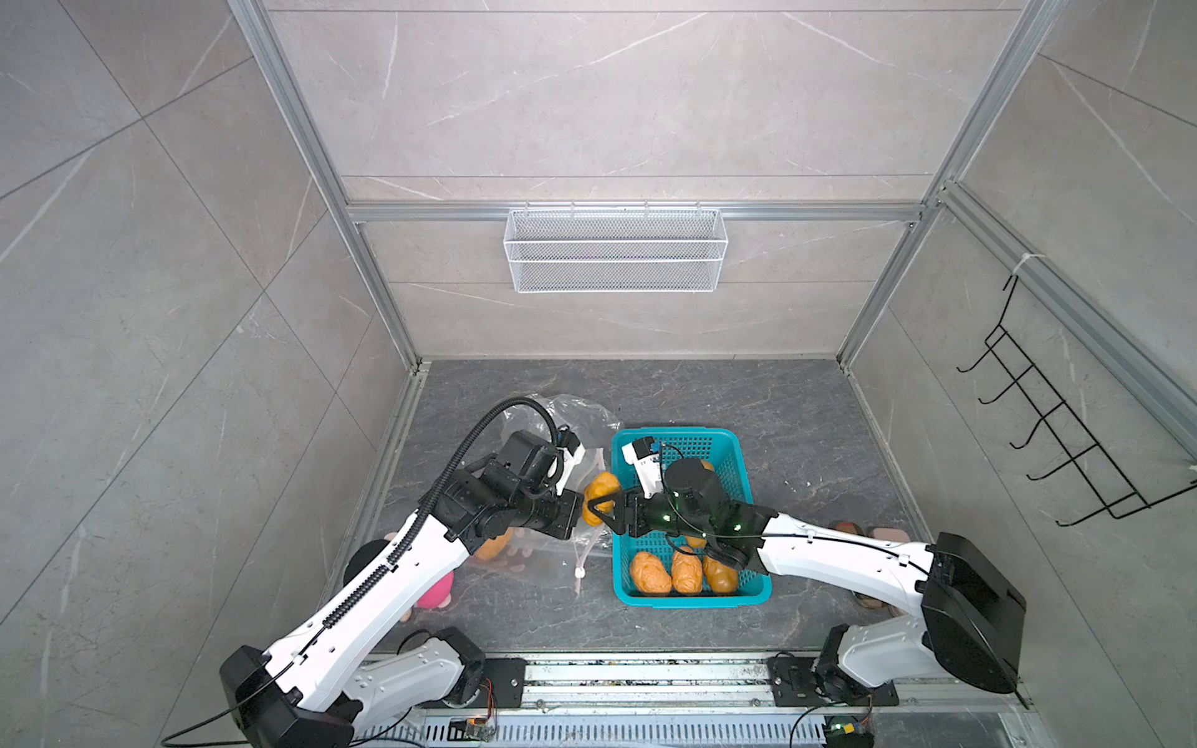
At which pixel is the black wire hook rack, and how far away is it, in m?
(1007, 350), 0.788 m
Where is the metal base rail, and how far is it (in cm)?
(567, 701), 74.3 cm
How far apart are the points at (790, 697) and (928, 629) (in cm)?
39.3
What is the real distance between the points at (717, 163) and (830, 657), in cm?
86.5
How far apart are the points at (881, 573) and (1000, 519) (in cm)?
51.4
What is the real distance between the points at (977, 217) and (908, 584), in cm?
71.1
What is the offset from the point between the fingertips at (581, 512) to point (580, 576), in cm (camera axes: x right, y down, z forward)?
0.0, 9.9, -1.1
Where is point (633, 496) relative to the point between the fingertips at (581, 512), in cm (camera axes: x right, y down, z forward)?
8.0, -3.7, -5.6
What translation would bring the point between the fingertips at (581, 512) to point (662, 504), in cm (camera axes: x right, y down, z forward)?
12.4, -2.5, -5.3
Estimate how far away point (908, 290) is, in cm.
103.8
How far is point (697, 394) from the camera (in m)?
1.160
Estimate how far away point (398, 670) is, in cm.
54.8
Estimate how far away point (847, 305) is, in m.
1.147
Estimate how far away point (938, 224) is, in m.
0.939
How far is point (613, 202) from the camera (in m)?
0.928
